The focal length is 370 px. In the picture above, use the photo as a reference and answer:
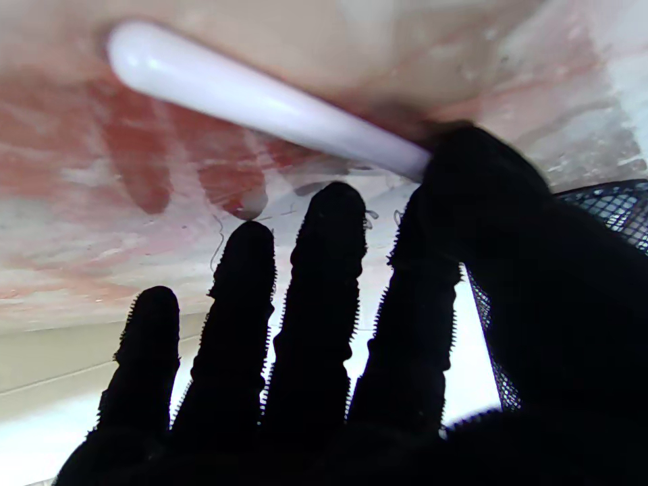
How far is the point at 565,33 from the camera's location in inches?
2.71

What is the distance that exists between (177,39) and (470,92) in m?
0.061

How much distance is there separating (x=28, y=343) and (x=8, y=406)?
5.5 centimetres

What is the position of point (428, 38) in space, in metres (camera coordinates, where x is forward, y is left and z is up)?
(0.063, -0.017, 0.034)

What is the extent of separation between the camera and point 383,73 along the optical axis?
6.9cm

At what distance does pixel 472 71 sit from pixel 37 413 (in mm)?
418

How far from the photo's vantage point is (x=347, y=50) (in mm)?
61

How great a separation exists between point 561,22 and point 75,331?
0.424 m

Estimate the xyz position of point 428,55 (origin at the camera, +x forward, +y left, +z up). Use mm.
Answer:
(67, -18, 33)

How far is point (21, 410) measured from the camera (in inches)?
12.03

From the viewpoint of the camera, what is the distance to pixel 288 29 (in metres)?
0.054

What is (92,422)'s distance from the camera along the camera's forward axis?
1.077 feet

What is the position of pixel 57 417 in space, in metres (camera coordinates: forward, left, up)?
(0.317, 0.245, -0.161)

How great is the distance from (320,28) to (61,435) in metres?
0.409

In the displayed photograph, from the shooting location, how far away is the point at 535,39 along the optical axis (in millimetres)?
68

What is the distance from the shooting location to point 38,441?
1.001 ft

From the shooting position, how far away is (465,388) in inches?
20.90
